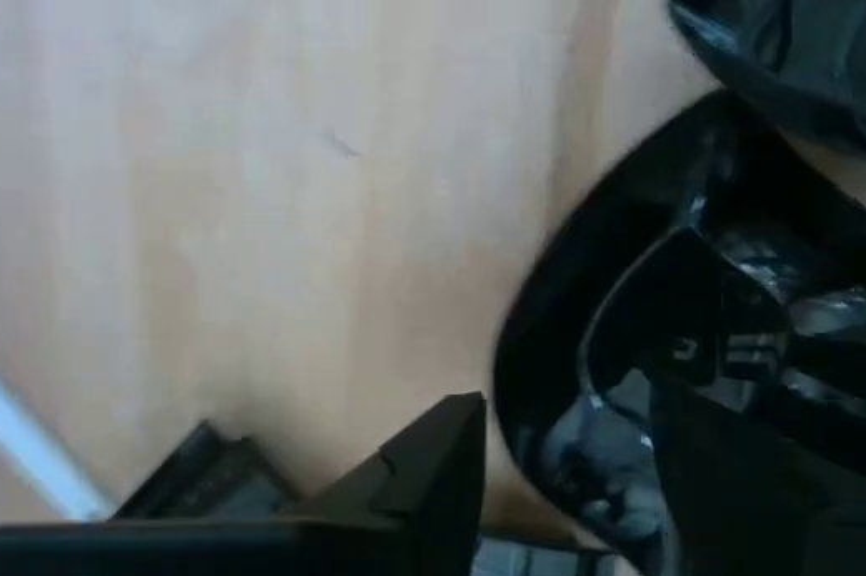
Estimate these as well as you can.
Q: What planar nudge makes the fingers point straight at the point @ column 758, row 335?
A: You'd go 1.9 inches to the right and 0.2 inches up.
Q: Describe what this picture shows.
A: A blurry close-up shows shiny black molded objects on a pale wooden surface, with dark gripper-like parts along the bottom edge.
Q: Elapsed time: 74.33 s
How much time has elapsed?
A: The elapsed time is 74.33 s.
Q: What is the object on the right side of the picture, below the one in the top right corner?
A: A shiny black molded plastic part
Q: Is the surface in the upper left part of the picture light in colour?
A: Yes, the surface there is light in colour.
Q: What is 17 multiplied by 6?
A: It is 102
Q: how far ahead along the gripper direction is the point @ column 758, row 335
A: Approx. 0.7 inches.
